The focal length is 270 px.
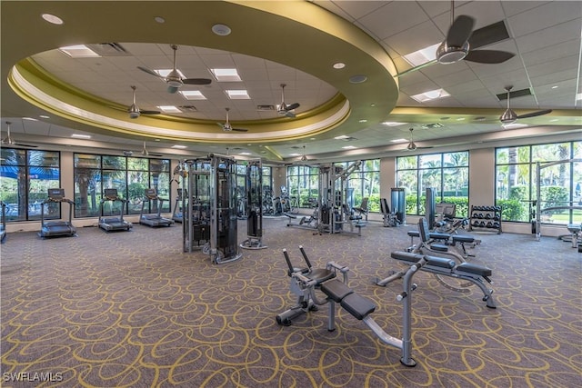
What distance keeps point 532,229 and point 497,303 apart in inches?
288

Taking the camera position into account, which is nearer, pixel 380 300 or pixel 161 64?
pixel 380 300

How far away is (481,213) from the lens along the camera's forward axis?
9.45 m

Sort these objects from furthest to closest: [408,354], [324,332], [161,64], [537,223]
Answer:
[537,223], [161,64], [324,332], [408,354]

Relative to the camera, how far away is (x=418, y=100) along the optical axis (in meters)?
5.80

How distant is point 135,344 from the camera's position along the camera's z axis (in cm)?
257

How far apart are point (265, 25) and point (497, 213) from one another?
33.0 feet

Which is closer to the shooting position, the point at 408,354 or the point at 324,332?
the point at 408,354

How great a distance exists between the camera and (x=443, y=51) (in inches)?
99.3

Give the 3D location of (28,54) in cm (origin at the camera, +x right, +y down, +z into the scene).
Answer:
(-329, -175, 334)

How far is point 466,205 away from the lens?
10711mm

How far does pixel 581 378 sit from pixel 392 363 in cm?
149

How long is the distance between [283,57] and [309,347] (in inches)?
133

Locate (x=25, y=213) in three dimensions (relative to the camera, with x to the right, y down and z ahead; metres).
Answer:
(-9.59, 0.69, 9.63)

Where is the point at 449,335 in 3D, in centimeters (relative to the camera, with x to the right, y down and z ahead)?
(164, 147, 276)

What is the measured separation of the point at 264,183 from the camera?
53.9ft

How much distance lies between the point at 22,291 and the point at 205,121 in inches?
248

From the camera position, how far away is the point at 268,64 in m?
4.62

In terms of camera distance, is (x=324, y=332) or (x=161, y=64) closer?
(x=324, y=332)

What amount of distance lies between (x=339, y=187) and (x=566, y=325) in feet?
22.2

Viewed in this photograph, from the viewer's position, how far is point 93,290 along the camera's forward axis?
389 cm

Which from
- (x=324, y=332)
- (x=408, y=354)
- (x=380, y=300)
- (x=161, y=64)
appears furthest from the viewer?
(x=161, y=64)

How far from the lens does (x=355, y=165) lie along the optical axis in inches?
332
